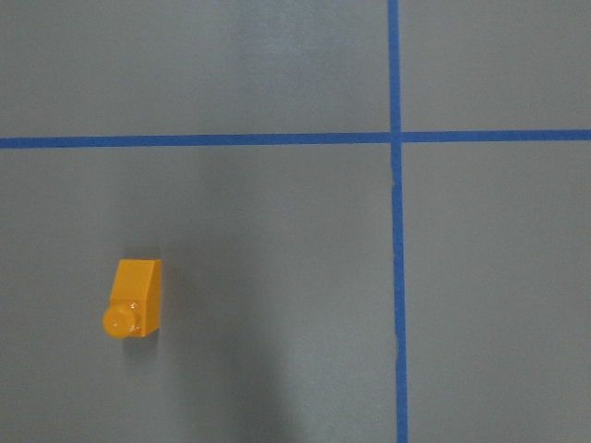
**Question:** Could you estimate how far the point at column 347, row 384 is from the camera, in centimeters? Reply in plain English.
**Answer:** Along the camera's viewing axis, the point at column 347, row 384 is 38.9 cm out.

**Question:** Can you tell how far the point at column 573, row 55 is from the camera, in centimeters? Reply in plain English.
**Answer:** From the lens, the point at column 573, row 55 is about 39.8 cm away.

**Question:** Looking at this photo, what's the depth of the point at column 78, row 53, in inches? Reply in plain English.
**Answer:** The range from the camera to the point at column 78, row 53 is 15.8 in.

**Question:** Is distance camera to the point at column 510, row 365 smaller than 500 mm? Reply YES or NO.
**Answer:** YES

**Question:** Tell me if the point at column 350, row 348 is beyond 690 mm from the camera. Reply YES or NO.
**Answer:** NO

